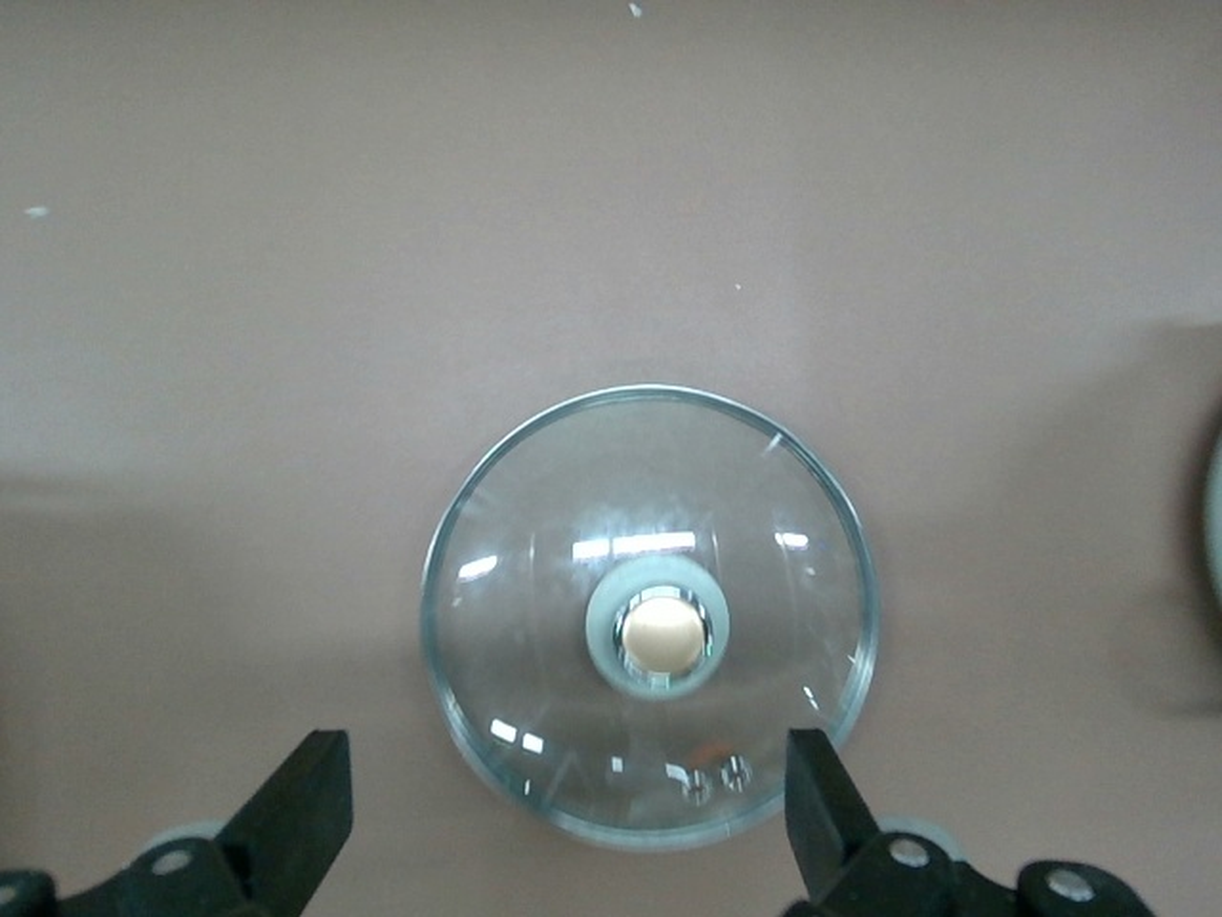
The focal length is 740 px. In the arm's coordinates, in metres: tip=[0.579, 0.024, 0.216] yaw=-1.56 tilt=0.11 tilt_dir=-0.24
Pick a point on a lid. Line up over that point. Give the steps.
Lid: pixel (650, 612)
Going straight down, the gripper lands at: (587, 591)
Gap right in the image ≈ 0.029 m
Gap up in the image ≈ -0.001 m
Image right, in the arm's axes = (cos(yaw), sin(yaw)) = (cos(-1.56), sin(-1.56)) = (0.011, -1.000)
Image up, in the arm's axes = (-sin(yaw), cos(yaw)) = (1.000, 0.011)
Move = gap right × image right + gap up × image up = 0.029 × (0.011, -1.000) + (-0.001) × (1.000, 0.011) = (-0.001, -0.029) m
Target = tip + move = (0.579, 0.024) + (-0.001, -0.029) = (0.578, -0.005) m
Distance to move = √((-0.001)² + (-0.029)²) = 0.029 m
Already lined up (within 0.02 m)? 0.029 ≥ 0.02, so no
